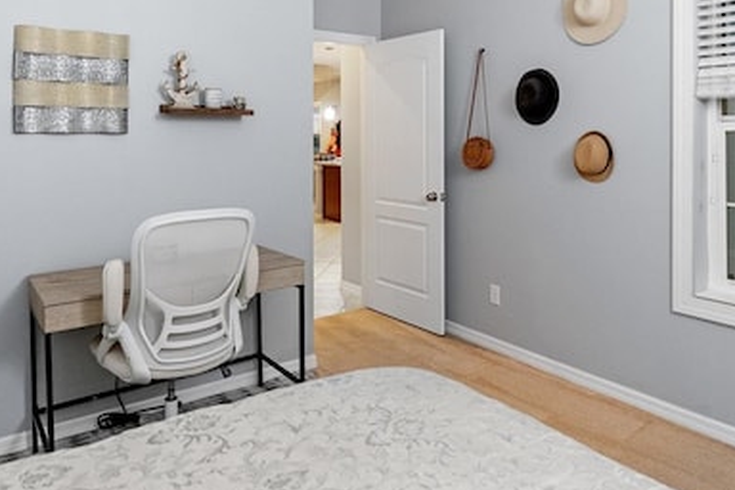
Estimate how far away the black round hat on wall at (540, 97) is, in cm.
336.9
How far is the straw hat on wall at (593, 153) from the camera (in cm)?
309.4
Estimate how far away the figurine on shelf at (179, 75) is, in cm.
292.4
